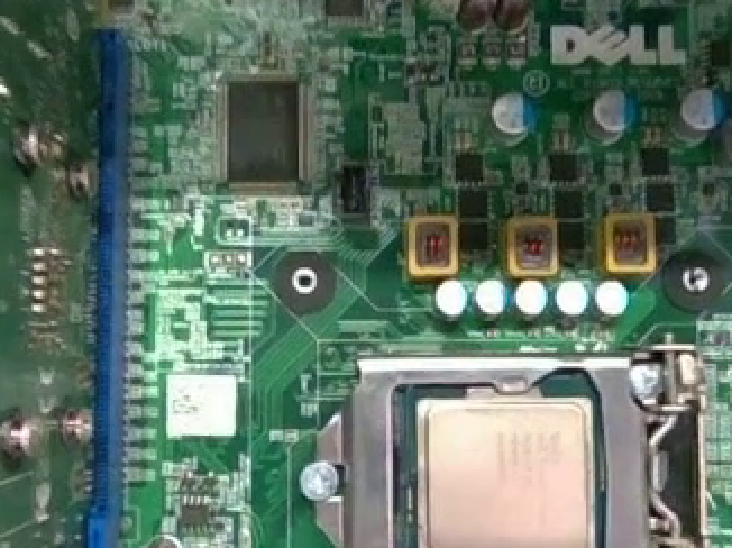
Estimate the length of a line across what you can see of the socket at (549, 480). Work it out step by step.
True size ≈ 6.7 cm
Edge pixels: (347, 485), (704, 477)
Size in the image = sqrt((704 - 347)^2 + (485 - 477)^2) = 357 px
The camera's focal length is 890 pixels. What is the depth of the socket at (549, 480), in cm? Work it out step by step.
Distance from the camera = focal length * true size / size in the image = 890 * 6.7 / 357 = 16.7 cm
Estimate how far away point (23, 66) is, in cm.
12.6
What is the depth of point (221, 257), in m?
0.172
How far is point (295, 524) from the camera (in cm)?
16.8
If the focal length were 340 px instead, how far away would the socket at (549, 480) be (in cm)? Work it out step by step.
Distance from the camera = focal length * true size / size in the image = 340 * 6.7 / 357 = 6.4 cm
